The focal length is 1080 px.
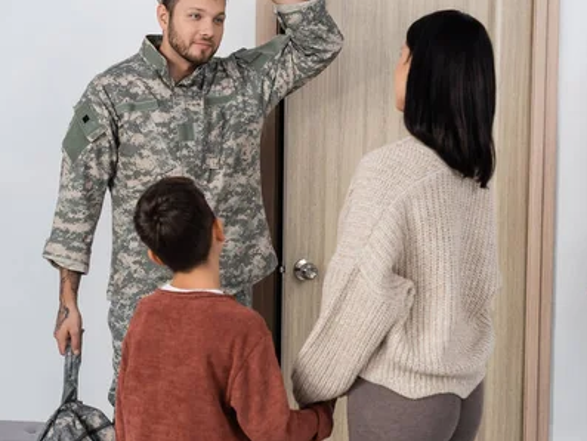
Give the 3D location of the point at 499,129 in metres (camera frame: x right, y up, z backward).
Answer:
(0.61, 0.27, -3.23)

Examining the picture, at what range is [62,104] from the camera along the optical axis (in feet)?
10.6

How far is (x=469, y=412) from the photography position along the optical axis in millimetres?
2115

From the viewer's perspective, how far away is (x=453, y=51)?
6.40 ft

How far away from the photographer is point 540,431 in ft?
10.7

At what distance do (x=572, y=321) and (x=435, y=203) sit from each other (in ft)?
4.74

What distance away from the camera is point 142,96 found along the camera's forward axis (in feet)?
8.79

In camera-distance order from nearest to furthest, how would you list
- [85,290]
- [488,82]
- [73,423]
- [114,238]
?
[488,82], [73,423], [114,238], [85,290]

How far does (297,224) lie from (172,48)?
73 cm

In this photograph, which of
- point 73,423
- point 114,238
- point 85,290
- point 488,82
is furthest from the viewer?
point 85,290

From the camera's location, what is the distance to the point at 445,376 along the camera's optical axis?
2.00 metres

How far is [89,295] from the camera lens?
3.24 metres

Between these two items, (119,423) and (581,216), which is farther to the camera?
(581,216)

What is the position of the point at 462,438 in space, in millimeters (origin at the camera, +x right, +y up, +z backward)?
(329, -426, -2123)

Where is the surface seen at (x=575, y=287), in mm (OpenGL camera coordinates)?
(846, -201, -3254)

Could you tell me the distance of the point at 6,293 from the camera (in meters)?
3.28

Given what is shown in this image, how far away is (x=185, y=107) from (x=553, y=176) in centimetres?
118

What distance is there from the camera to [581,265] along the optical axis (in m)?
3.25

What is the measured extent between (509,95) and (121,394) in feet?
5.44

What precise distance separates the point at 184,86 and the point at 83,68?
65 centimetres

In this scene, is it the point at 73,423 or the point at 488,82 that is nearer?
the point at 488,82

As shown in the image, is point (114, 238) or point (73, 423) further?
point (114, 238)

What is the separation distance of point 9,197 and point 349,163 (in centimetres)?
104
